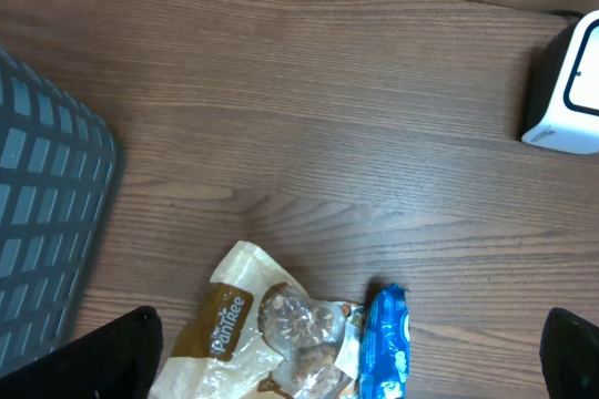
To be in line with the grey plastic basket at [54, 151], the fingertips should slide 22cm to the left.
The side-to-side move that centers the gripper on the packet at [267, 347] is 8cm to the left.
From the current fingertip position, the blue Oreo pack at [385, 339] is reached by moving 4cm to the right, 20cm down and 18cm forward.
In the tool frame, the up-or-down offset from the tool line to the packet at [267, 347] is 21cm down.
